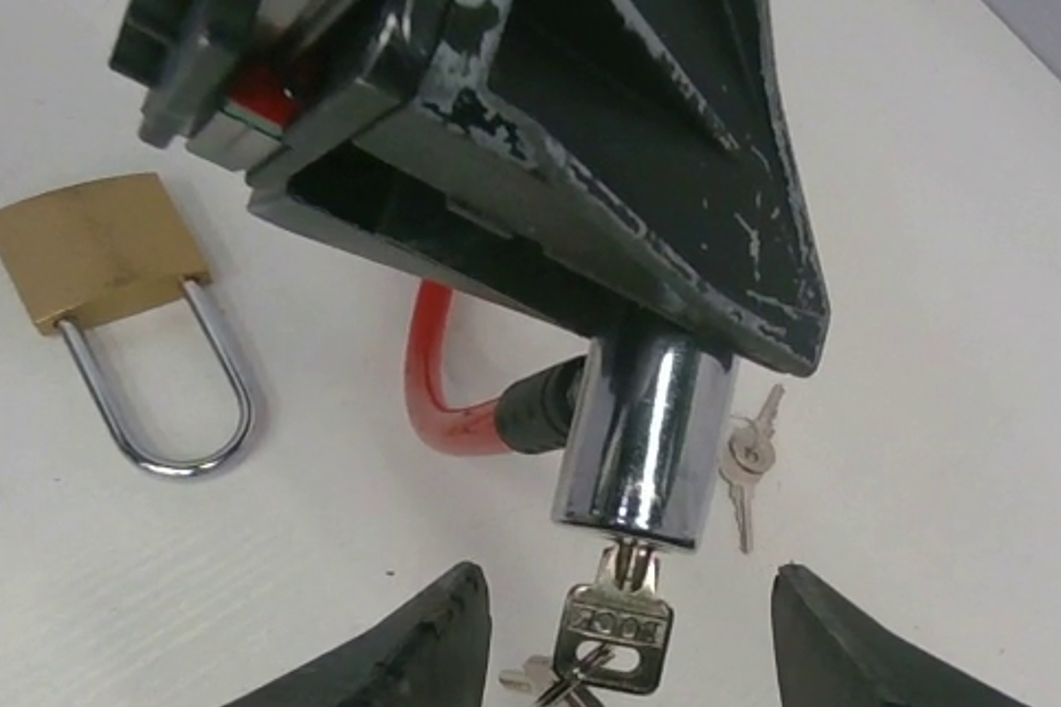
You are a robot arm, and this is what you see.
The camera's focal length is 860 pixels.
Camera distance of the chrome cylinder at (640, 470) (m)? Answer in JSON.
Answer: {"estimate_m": 0.130}
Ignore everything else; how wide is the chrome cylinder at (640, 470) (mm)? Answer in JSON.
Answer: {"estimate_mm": 23}
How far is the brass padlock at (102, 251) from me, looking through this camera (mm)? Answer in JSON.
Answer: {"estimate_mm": 285}
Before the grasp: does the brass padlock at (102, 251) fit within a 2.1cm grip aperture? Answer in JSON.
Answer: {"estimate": false}
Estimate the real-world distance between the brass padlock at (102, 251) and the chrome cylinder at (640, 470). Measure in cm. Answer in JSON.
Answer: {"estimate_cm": 25.1}
